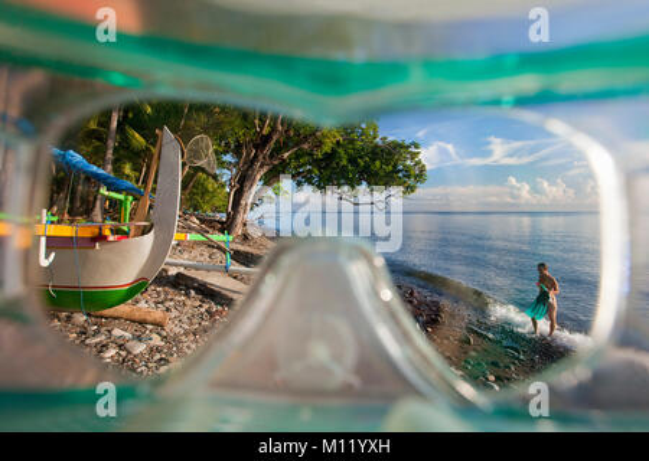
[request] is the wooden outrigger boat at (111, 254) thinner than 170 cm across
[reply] Yes.
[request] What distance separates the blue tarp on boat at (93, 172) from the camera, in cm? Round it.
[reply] It's roughly 443 cm from the lens.
